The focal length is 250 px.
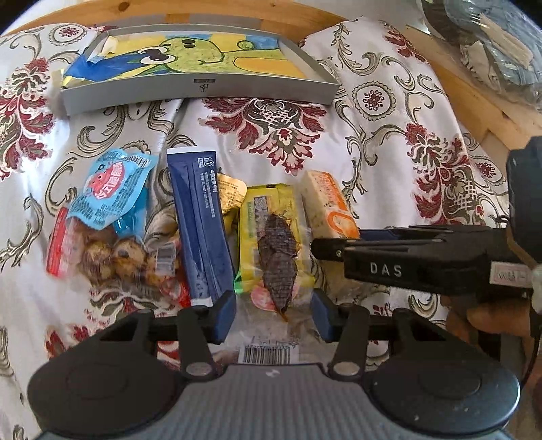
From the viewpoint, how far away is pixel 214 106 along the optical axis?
252 millimetres

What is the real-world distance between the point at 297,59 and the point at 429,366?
46.4 cm

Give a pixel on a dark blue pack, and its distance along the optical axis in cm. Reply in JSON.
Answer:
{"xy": [200, 220], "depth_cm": 18.6}

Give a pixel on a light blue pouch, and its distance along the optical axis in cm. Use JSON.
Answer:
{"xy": [112, 189], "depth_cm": 16.8}

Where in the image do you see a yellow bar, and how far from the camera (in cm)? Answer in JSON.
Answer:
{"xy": [268, 210], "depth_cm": 21.2}

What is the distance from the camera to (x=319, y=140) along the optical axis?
276 mm

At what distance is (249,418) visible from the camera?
43 mm

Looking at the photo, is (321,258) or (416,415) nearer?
(416,415)

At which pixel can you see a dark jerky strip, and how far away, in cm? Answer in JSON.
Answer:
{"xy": [278, 257], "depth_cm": 16.7}

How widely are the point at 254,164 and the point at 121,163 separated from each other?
5.23 inches

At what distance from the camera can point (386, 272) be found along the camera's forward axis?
0.13m

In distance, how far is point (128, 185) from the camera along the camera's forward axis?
179 mm

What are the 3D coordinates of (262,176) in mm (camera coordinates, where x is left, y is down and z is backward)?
(12, -60, -255)

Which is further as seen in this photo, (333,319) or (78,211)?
(78,211)

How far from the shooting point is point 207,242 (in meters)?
0.18

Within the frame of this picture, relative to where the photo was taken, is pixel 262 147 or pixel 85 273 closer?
pixel 85 273

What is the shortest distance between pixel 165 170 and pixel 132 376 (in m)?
0.20

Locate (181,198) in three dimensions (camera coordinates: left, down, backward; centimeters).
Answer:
(7.3, -2.9, -18.8)

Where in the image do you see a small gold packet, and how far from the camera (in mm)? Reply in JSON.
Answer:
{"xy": [230, 193], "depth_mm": 212}

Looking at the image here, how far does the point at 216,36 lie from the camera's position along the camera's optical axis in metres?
0.35

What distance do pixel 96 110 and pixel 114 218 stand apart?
175 mm

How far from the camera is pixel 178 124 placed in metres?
0.23
